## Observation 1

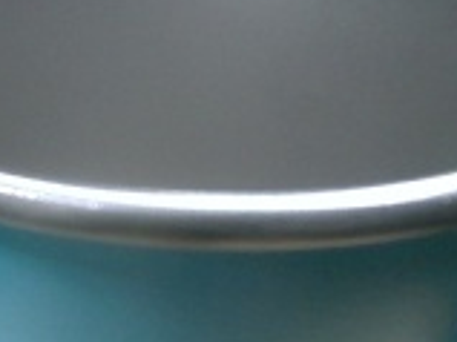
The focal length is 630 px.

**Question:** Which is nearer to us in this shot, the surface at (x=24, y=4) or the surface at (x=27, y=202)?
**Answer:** The surface at (x=27, y=202).

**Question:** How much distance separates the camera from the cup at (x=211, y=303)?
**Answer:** 1.9 inches.

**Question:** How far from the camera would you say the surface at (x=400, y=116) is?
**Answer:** 4.1 inches.

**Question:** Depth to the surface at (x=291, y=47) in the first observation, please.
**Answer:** 4.7 inches.

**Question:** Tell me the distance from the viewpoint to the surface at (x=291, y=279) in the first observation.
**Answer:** 1.9 inches.

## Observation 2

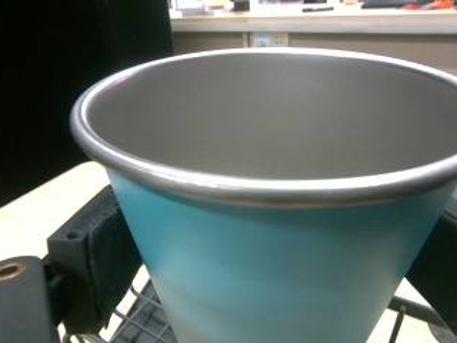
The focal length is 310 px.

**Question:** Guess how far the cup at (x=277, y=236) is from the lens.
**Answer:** 1.8 inches.

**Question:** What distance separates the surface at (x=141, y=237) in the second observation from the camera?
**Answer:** 2.5 inches.

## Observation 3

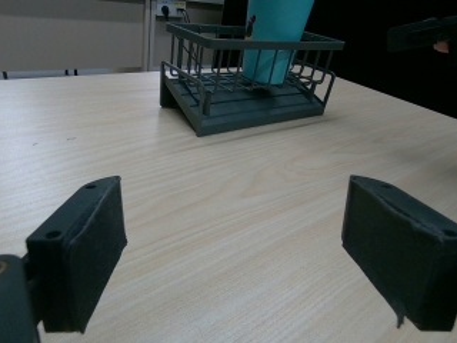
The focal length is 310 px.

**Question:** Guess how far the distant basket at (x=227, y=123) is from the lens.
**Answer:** 14.3 inches.

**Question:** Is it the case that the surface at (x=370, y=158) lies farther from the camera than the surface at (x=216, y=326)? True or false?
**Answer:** True.

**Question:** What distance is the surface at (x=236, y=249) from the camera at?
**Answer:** 8.3 inches.

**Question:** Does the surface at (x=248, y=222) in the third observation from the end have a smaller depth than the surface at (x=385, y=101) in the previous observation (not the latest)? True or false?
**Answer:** True.

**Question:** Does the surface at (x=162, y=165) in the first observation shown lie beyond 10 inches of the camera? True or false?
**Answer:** False.

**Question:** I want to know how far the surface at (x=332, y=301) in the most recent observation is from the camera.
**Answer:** 7.4 inches.

